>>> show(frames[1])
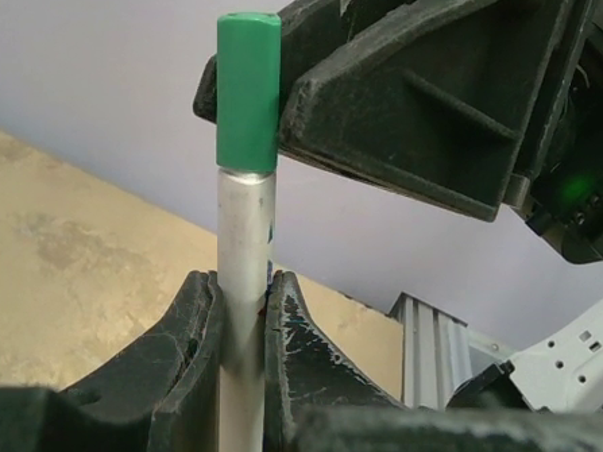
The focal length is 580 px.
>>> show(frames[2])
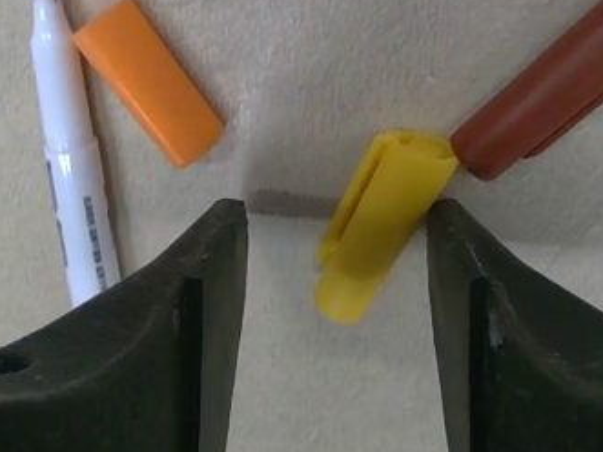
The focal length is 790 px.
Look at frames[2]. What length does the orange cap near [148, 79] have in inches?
1.2

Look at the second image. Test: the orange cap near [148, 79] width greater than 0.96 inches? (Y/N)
N

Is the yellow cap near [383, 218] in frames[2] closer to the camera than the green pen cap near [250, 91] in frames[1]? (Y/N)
N

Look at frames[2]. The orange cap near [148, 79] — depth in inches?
5.4

